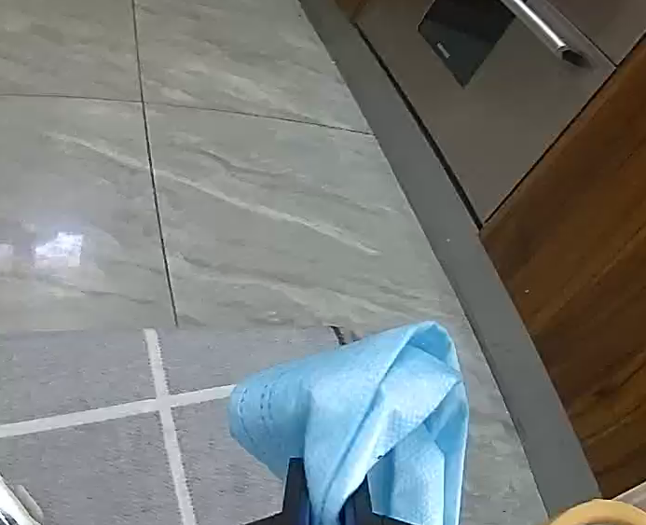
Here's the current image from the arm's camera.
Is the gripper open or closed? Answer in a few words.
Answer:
Closed on a soft item
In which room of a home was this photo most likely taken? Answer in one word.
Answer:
Kitchen
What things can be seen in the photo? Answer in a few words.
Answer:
Blue cloth-like item, mat, tiled floor, cabinets, metal appliance
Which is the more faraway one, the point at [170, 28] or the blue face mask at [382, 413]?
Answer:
It's the point at [170, 28].
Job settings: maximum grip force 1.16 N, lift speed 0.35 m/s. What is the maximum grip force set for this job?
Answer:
The maximum grip force is 1.16 N.
